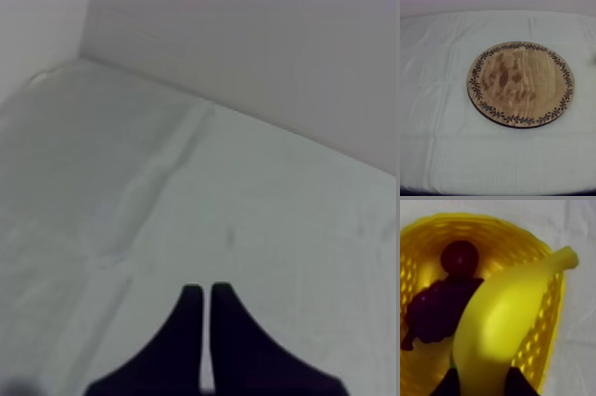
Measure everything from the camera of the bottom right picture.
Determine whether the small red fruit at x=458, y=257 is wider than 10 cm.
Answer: Nope.
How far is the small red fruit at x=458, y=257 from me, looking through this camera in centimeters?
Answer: Roughly 27.4 cm.
